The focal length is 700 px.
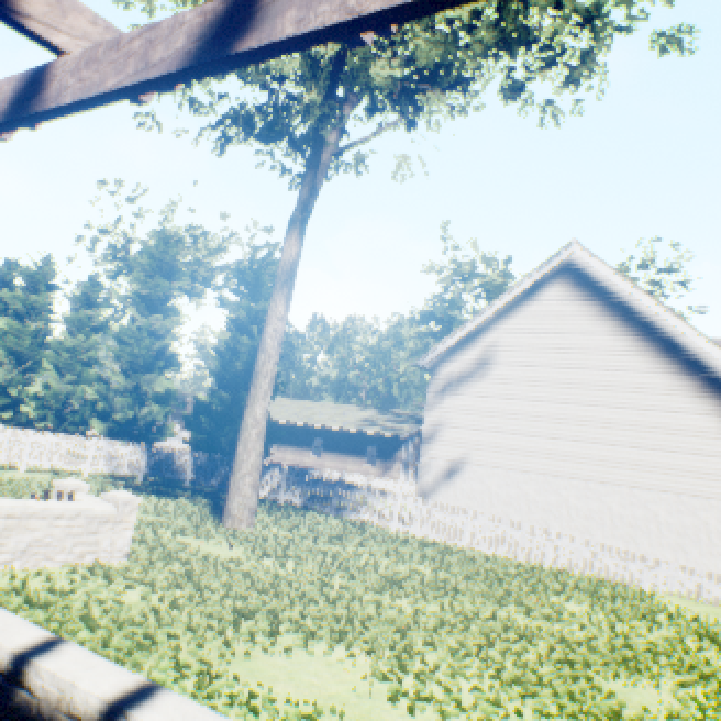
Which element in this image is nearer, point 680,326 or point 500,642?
point 500,642

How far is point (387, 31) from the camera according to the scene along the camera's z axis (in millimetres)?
1732

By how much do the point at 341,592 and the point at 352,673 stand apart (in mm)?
3418

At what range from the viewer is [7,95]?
1.96 m

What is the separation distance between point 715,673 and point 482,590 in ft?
13.4

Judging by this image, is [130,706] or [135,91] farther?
[130,706]

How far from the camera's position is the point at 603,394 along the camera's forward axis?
23.4 metres

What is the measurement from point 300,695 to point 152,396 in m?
33.1

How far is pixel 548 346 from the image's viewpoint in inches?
967

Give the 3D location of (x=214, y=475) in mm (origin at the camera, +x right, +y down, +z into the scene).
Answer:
(-6437, 4848, 30592)

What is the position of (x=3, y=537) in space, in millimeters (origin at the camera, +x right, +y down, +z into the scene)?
(-4829, 2344, 9348)

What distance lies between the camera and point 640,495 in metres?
22.4

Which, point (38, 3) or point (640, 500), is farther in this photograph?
point (640, 500)

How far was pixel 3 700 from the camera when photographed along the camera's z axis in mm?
3933

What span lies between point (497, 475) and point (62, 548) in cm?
1705

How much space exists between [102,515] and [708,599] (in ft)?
51.3

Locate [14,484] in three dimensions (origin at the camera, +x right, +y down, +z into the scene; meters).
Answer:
(-9.63, 3.38, 19.13)

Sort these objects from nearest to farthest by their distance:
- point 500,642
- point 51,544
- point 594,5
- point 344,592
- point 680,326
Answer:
1. point 51,544
2. point 500,642
3. point 344,592
4. point 594,5
5. point 680,326

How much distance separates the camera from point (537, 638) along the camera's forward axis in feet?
38.1

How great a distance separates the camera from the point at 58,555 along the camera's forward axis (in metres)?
10.1

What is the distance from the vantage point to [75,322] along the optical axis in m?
40.9

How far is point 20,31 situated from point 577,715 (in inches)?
350

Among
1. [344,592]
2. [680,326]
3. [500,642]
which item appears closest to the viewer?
[500,642]
